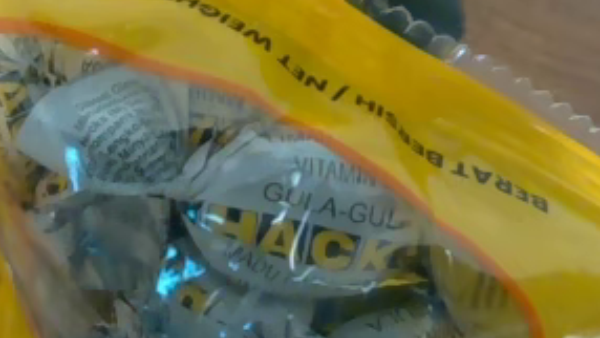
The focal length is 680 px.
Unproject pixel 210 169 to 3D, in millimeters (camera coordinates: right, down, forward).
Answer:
(-13, 0, 98)

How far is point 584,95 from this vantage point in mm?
324

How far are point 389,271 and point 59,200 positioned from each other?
0.161 feet

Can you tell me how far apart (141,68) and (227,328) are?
0.130ft

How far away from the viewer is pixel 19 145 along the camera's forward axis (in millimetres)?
97

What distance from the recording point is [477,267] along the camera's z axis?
0.105m

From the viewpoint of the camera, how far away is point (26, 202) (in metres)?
0.096

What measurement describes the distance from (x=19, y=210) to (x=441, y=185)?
0.063 meters

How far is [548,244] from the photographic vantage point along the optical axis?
107 millimetres

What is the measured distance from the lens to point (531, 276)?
10.6 centimetres

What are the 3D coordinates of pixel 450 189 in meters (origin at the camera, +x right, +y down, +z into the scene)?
(0.022, 0.003, 0.105)

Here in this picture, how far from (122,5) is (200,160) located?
2.7 cm

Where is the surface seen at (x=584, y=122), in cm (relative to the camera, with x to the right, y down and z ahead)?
(12.2, -2.0, 31.8)

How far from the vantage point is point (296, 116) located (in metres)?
0.102

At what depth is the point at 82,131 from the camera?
0.317 ft

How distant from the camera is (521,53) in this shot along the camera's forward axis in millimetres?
295
